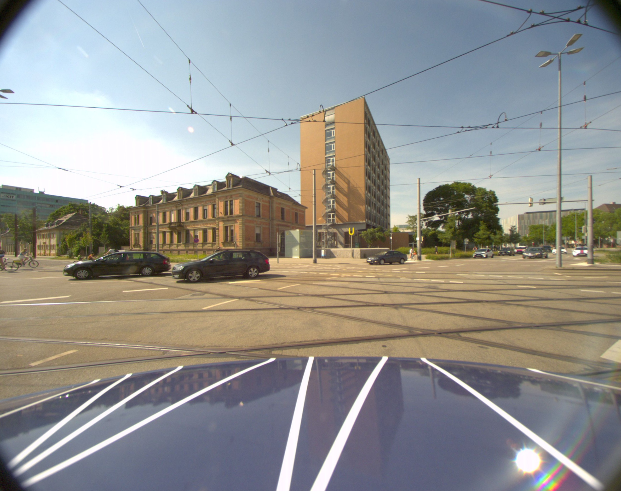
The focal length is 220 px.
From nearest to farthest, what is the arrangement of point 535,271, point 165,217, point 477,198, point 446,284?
point 446,284, point 535,271, point 165,217, point 477,198

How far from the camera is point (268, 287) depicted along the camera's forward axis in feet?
30.4

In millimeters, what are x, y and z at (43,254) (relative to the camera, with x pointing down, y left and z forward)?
(1953, 79674, 64827)

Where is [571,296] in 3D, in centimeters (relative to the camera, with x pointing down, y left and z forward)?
(157, -841, 705)

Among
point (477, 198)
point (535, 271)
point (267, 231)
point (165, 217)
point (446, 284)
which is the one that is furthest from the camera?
point (477, 198)

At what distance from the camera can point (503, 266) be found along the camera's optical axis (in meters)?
18.4

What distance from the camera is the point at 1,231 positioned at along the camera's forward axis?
18.2 metres

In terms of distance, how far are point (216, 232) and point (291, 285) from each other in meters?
32.9

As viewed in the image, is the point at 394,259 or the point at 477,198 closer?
the point at 394,259

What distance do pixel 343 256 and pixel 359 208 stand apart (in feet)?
80.8

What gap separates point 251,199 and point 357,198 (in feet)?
92.1

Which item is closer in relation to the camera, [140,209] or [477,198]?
[140,209]

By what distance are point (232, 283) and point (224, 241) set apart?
27.5 m

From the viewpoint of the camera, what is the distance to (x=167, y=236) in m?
44.9

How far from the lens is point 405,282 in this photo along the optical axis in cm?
1011

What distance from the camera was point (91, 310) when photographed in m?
6.13

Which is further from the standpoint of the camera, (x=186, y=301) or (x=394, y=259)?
(x=394, y=259)

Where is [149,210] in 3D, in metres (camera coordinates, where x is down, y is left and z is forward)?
(-8.24, 35.84, 48.12)

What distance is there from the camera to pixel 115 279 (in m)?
12.3

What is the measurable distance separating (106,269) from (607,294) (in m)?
21.2

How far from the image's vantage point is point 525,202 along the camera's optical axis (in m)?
20.9

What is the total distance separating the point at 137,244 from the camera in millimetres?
49032

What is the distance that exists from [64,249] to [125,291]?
240ft
